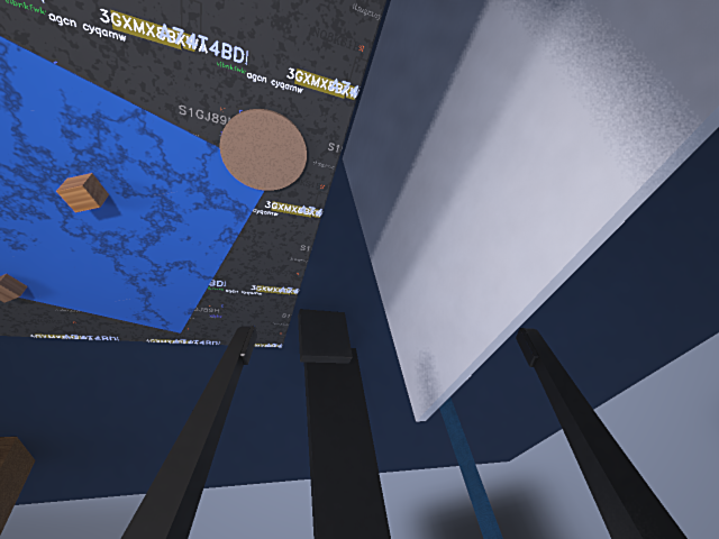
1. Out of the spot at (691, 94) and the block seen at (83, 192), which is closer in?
The spot at (691, 94) is closer to the camera.
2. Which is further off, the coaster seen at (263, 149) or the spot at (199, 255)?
the spot at (199, 255)
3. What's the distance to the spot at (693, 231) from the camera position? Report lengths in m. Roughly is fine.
2.11 m.
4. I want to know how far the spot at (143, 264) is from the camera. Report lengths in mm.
Depth: 461 mm.
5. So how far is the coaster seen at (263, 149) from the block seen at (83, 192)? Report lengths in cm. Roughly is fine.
Around 19 cm.
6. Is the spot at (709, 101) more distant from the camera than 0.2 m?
yes
